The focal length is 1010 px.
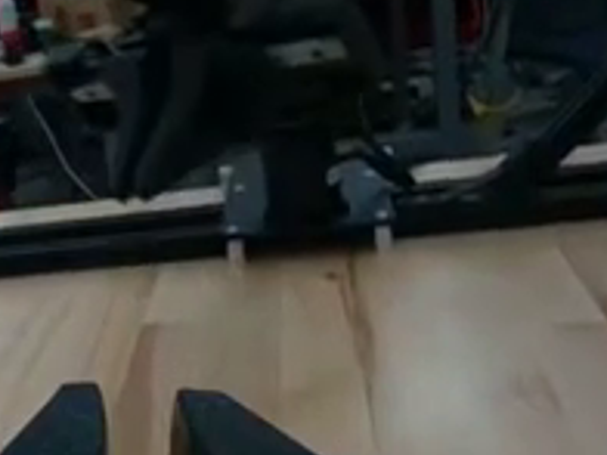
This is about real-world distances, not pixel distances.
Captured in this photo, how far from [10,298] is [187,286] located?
14.1 cm

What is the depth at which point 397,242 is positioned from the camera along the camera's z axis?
30.69 inches

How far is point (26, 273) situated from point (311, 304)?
0.836ft

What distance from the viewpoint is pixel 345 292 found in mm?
703

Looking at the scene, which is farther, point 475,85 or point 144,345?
point 475,85

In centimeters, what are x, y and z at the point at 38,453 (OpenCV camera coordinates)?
(-2.2, 1.9, 8.3)

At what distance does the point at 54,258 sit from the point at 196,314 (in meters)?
0.167

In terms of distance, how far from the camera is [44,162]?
3.005m

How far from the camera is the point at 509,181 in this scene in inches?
31.20

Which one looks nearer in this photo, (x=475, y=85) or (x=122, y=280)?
(x=122, y=280)

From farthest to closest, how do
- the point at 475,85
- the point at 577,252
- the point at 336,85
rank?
the point at 475,85
the point at 577,252
the point at 336,85

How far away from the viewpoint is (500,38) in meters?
3.113

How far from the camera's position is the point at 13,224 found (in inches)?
34.41

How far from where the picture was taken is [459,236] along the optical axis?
2.557 feet

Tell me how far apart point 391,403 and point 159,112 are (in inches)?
7.83

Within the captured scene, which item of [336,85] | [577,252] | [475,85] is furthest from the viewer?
[475,85]

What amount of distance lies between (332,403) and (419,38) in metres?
2.581

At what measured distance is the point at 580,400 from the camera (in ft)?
1.790

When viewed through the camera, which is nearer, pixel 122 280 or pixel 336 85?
pixel 336 85

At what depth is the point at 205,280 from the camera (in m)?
0.755

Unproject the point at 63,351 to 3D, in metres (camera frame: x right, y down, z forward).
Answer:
(-0.161, 0.084, 0.661)

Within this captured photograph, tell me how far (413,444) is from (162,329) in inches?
8.64

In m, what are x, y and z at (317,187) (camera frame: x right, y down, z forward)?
(0.007, -0.029, 0.769)
